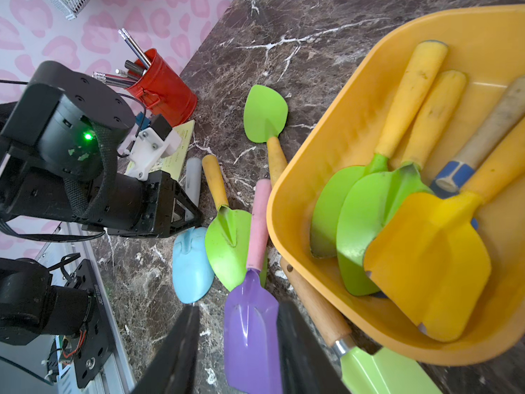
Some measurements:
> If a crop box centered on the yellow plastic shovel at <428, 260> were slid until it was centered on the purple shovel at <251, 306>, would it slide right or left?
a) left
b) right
a) left
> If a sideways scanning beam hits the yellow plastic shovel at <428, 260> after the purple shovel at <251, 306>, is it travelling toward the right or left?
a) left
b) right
b) right
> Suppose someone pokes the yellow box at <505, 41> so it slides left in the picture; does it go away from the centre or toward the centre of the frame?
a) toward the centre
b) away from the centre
a) toward the centre
